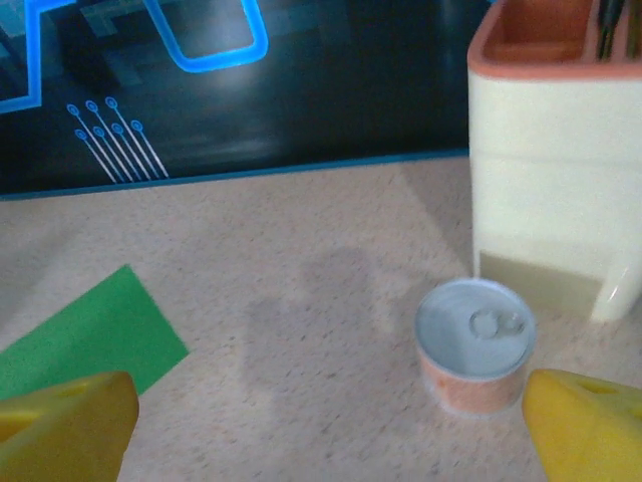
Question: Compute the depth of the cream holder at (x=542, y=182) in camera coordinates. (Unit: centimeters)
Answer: 22.1 cm

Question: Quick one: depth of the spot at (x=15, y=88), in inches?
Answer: 22.5 in

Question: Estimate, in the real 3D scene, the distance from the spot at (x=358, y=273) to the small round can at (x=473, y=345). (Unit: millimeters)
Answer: 158 mm

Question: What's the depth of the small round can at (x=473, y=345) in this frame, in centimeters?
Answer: 24.8 cm

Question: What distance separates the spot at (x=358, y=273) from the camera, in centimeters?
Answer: 39.0 cm

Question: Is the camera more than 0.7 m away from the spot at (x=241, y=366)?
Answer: no

